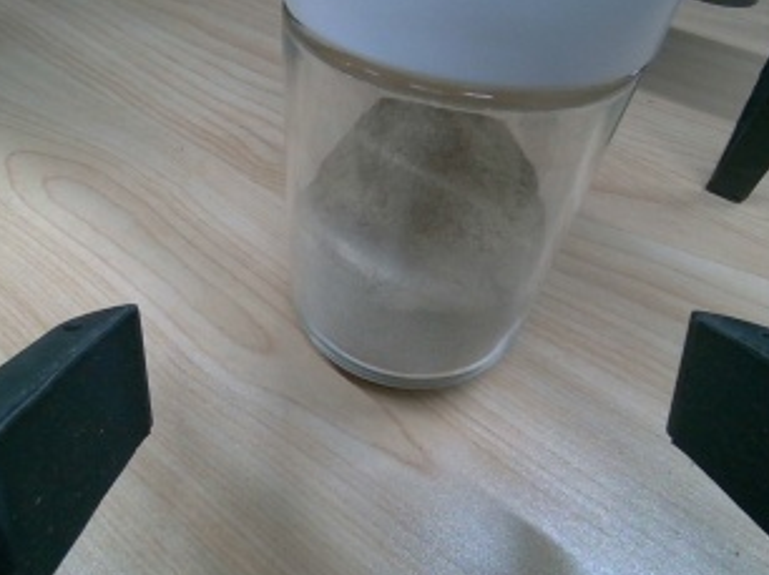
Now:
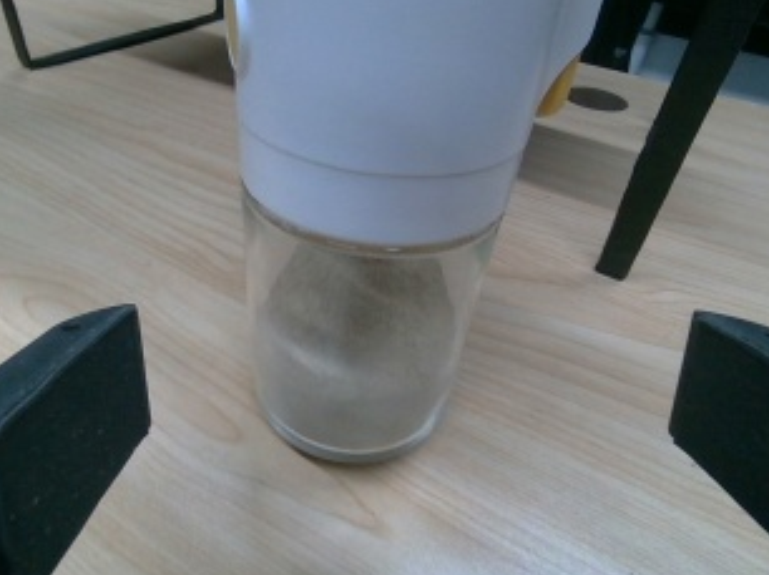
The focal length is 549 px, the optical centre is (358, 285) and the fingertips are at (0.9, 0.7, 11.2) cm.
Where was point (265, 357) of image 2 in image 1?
[304, 252]
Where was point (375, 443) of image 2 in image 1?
[431, 367]
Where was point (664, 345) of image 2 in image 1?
out of view
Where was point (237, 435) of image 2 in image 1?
[269, 345]
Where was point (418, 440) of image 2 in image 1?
[482, 369]
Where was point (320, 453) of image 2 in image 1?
[364, 373]
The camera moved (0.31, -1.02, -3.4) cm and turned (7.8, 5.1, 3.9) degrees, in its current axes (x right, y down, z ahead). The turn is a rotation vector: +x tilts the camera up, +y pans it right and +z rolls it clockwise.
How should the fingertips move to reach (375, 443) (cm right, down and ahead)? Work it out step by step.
In image 1: (431, 367)
Lens distortion: small
Without the rotation = (431, 367) rotated by (-7.8, -5.1, -3.9) degrees = (391, 441)
Shift in x = 391 - 375 = 16 px
Pixels from centre = 391 - 358 = 33 px
Depth = (focal length * move right - pixels from centre * move ahead) / shift = (549 * 0.31 - 33 * (-3.4)) / 16 = (170.19 - (-112.2)) / 16 = 282.39 / 16 = 17.6 cm
Right of the camera = (x - centre x) * depth / focal length = (375 - 358) * 17.6 / 549 = 0.5 cm
Down from the camera = (y - centre y) * depth / focal length = (443 - 285) * 17.6 / 549 = 5.1 cm
Offset = (right, down, depth) - fingertips = (0.5, 5.1, 17.6) - (0.9, 0.7, 11.2) = (-0.4, 4.4, 6.4) cm
Between the fingers? no
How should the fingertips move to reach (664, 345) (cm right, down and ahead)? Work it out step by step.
In image 1: out of view, so can't triangulate
Depth: about 25.1 cm
Right of the camera = (x - centre x) * depth / focal length = (664 - 358) * 25.1 / 549 = 14.0 cm
Down from the camera = (y - centre y) * depth / focal length = (345 - 285) * 25.1 / 549 = 2.7 cm
Offset = (right, down, depth) - fingertips = (14.0, 2.7, 25.1) - (0.9, 0.7, 11.2) = (13.1, 2.0, 13.9) cm
Between the fingers? no
